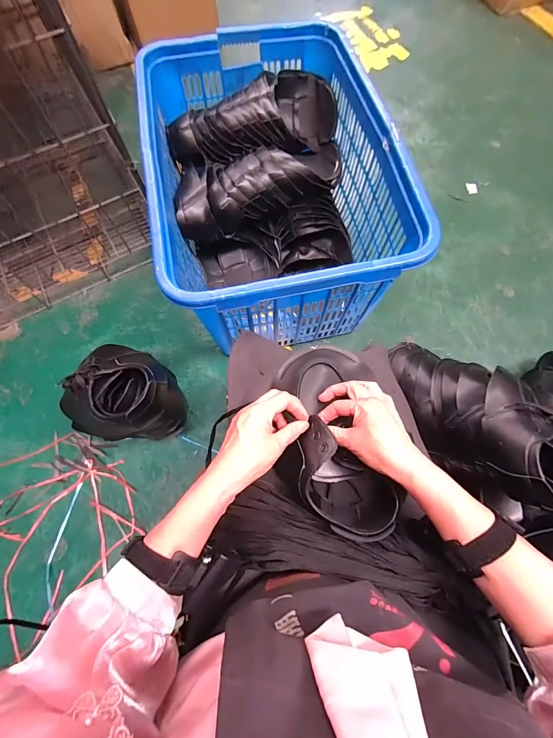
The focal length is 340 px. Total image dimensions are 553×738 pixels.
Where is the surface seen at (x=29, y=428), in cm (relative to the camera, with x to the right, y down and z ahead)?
(-61.3, 14.9, 84.3)

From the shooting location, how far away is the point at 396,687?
0.756 ft

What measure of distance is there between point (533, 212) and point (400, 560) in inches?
46.75

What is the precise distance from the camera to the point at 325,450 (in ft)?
1.28

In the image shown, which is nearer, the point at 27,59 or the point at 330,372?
the point at 330,372

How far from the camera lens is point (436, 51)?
140.4 cm

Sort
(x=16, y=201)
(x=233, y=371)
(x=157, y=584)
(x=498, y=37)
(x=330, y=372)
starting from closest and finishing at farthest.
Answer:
(x=157, y=584) < (x=330, y=372) < (x=233, y=371) < (x=16, y=201) < (x=498, y=37)

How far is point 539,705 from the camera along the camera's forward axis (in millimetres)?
263

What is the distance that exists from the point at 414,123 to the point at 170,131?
95.9 centimetres

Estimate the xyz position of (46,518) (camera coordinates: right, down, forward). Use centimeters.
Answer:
(-52.9, 34.3, 78.0)

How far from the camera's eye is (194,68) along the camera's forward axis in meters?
0.84

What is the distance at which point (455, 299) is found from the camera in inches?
37.92

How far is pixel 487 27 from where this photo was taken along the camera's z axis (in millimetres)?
1396

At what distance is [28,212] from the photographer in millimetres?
968

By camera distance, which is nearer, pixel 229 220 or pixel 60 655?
pixel 60 655

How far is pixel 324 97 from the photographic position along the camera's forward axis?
3.009ft

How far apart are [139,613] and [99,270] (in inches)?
37.19

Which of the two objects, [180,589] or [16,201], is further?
[16,201]

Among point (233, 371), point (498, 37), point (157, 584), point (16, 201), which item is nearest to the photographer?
point (157, 584)

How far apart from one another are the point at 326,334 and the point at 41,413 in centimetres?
75.2

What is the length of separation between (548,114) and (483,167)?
0.40 meters

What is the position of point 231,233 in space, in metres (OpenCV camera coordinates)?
(-0.118, -0.349, 0.878)

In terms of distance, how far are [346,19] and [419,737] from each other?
7.197 feet
